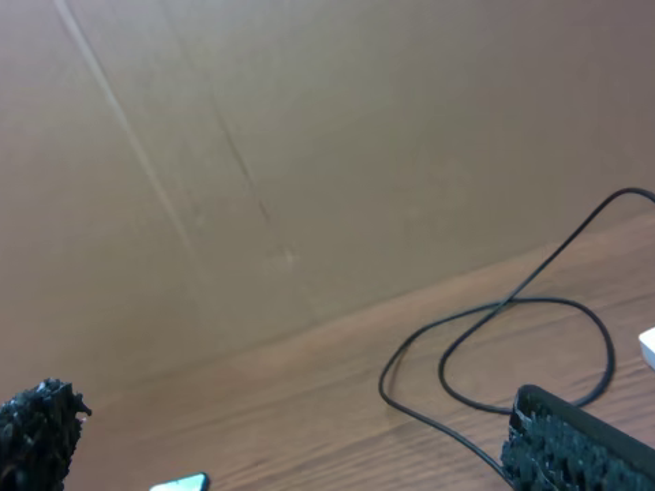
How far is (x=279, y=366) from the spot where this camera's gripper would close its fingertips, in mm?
541

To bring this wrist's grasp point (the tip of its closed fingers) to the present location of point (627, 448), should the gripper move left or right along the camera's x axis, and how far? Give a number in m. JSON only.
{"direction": "right", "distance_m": 0.052}

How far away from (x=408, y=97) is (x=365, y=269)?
242mm

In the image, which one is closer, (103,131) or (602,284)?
(602,284)

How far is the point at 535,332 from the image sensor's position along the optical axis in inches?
18.08

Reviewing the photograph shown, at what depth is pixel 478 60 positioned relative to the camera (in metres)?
0.551

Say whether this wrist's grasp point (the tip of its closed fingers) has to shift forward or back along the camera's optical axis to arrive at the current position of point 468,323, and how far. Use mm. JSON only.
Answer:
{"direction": "forward", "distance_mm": 425}

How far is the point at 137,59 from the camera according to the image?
0.582 metres

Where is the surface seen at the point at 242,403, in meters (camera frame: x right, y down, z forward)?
(-0.112, 0.205, 0.571)

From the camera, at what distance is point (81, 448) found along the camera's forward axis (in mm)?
640

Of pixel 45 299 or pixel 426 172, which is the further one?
pixel 45 299

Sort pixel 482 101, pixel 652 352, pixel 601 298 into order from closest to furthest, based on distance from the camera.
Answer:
pixel 652 352
pixel 601 298
pixel 482 101

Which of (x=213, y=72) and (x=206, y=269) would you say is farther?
(x=206, y=269)

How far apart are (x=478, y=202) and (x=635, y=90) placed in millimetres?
217

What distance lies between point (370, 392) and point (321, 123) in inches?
13.51

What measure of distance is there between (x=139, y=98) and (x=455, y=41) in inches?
16.62

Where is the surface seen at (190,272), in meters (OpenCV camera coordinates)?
(-0.214, 0.041, 0.677)

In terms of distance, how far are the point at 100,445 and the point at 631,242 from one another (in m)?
0.748

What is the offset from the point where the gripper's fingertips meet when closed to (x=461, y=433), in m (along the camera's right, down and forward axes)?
(0.120, 0.124, 0.287)

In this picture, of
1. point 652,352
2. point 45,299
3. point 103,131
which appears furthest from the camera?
point 45,299

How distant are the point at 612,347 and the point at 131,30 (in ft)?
2.146

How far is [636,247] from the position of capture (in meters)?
0.519

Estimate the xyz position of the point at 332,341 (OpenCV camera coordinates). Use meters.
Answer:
(0.006, 0.134, 0.618)

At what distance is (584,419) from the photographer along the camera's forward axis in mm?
79

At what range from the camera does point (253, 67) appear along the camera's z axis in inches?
22.59

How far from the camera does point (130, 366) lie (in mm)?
746

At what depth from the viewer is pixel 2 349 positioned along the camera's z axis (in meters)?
0.763
